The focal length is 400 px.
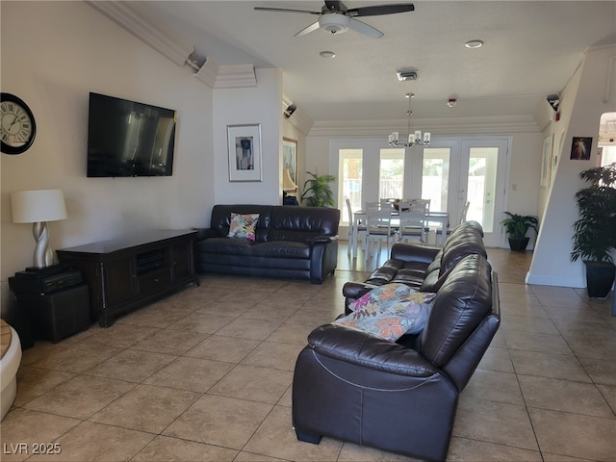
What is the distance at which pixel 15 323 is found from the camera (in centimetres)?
305

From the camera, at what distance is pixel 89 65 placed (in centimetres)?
390

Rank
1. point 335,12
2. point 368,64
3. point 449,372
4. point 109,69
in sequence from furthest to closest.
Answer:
point 368,64 → point 109,69 → point 335,12 → point 449,372

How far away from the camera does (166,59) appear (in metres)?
4.96

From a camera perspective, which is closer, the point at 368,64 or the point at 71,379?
the point at 71,379

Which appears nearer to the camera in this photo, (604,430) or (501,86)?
(604,430)

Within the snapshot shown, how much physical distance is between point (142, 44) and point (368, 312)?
4.09 m

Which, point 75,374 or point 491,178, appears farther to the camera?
point 491,178

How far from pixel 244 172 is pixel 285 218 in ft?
3.45

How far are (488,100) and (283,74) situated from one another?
11.9 ft

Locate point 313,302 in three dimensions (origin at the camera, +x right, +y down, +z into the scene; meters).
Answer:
(0.06, 0.77, 4.33)

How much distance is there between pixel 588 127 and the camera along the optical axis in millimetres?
4734

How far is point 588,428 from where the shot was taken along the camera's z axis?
7.14 ft

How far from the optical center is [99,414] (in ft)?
7.47

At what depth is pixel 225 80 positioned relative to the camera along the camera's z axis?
19.6ft

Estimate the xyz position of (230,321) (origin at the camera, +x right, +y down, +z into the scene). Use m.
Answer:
(-0.72, 0.84, 3.74)

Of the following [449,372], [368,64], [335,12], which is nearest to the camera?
[449,372]

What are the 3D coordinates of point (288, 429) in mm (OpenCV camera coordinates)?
(-105, 1057, 2145)

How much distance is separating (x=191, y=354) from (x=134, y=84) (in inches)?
123

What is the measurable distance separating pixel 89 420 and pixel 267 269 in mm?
3062

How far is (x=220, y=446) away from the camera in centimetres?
201

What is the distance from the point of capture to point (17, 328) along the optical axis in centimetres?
303

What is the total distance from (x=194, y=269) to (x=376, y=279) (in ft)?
8.47
